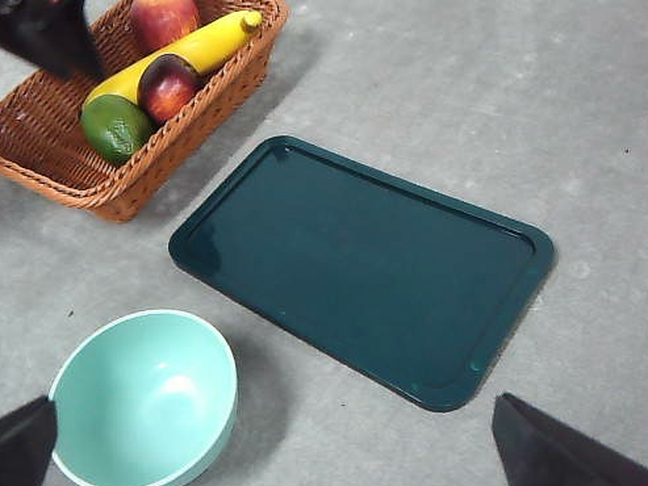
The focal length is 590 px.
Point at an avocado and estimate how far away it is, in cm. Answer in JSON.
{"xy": [118, 126], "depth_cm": 51.4}
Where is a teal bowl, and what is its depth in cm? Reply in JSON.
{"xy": [143, 403], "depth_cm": 40.7}
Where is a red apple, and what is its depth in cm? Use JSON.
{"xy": [162, 13], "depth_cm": 58.2}
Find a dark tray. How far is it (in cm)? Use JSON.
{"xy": [363, 265], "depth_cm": 44.7}
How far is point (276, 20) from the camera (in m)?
0.55
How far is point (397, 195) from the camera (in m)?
0.48
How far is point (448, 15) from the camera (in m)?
0.61
